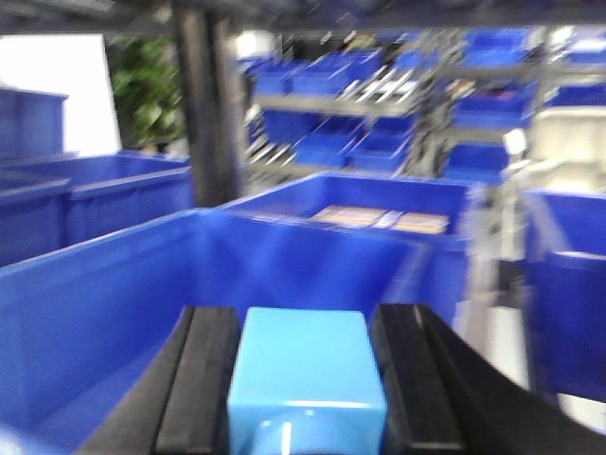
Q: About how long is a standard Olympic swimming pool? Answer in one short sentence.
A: A standard Olympic swimming pool is 50 metres long.
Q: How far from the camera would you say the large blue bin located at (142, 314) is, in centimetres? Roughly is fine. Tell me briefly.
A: Roughly 57 cm.
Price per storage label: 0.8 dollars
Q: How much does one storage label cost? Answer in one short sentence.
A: One storage label costs 0.8 dollars.
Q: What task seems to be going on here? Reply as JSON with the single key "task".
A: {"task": "moving a held item to or from a storage bin"}
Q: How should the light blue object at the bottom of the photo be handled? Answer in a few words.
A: Grip it gently but firmly.
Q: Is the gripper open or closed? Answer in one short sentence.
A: The gripper is closed on an object.
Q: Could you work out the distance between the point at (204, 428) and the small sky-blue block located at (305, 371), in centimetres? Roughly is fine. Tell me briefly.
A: About 2 cm apart.
